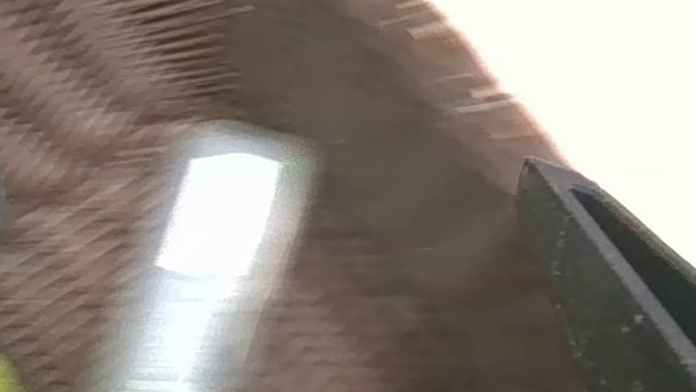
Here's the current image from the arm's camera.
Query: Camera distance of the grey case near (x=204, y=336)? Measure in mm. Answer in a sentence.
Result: Relative to the camera, the grey case near (x=204, y=336) sits at a depth of 247 mm.
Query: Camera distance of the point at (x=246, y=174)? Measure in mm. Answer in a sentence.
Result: Relative to the camera, the point at (x=246, y=174) sits at a depth of 261 mm.
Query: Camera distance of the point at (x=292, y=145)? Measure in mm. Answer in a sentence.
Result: Relative to the camera, the point at (x=292, y=145) sits at a depth of 250 mm.
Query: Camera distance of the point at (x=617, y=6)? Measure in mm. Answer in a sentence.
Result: Relative to the camera, the point at (x=617, y=6) sits at a depth of 285 mm.
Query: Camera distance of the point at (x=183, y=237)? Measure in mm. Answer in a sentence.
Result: Relative to the camera, the point at (x=183, y=237) sits at a depth of 256 mm.
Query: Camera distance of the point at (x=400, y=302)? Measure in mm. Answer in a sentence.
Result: Relative to the camera, the point at (x=400, y=302) sits at a depth of 247 mm.
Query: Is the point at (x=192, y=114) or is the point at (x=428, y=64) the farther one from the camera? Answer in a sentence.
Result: Looking at the point at (x=192, y=114) and the point at (x=428, y=64), the one further back is the point at (x=192, y=114).
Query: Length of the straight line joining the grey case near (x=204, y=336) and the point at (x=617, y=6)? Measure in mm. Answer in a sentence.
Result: As the crow flies, the grey case near (x=204, y=336) to the point at (x=617, y=6) is 179 mm.
